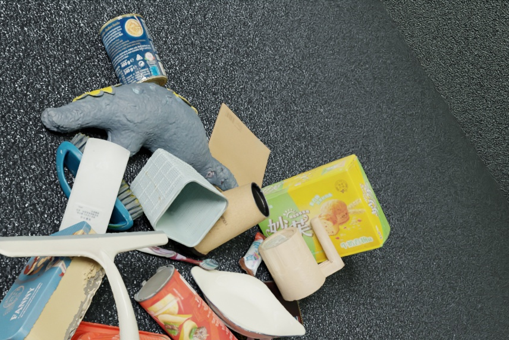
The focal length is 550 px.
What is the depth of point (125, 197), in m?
0.70
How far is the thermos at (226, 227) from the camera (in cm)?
84.9
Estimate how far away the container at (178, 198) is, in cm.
78.6
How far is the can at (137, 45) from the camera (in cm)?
86.9
